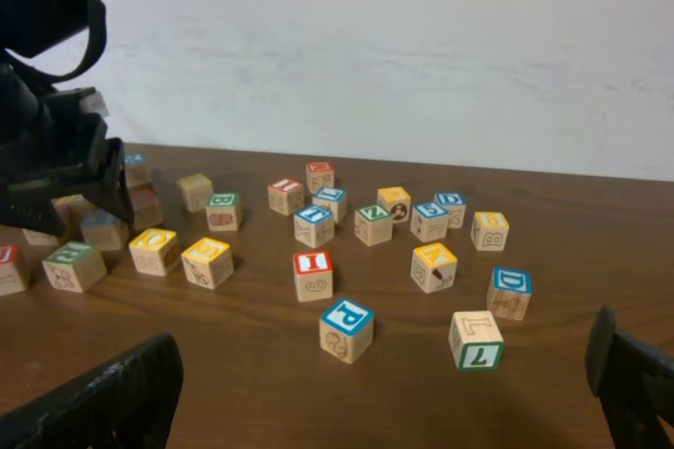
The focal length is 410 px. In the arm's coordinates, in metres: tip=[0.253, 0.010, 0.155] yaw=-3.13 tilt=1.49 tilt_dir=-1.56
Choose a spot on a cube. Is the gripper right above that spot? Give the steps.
Cube: at (348, 318)
Spot straight below the gripper: below the image
Error right in the image ≈ -0.021 m
Error up in the image ≈ 0.155 m
Image right, in the arm's axes = (cos(yaw), sin(yaw)) = (cos(-3.13), sin(-3.13)) = (-1.000, -0.012)
Image up, in the arm's axes = (-sin(yaw), cos(yaw)) = (0.012, -1.000)
Move = error right × image right + error up × image up = -0.021 × (-1.000, -0.012) + 0.155 × (0.012, -1.000) = (0.023, -0.155) m
New position = tip + move = (0.253, 0.010) + (0.023, -0.155) = (0.276, -0.145) m
Length of the move = √(0.023² + (-0.155)²) = 0.157 m
Lined up (within 0.02 m)? 0.157 ≥ 0.02, so no
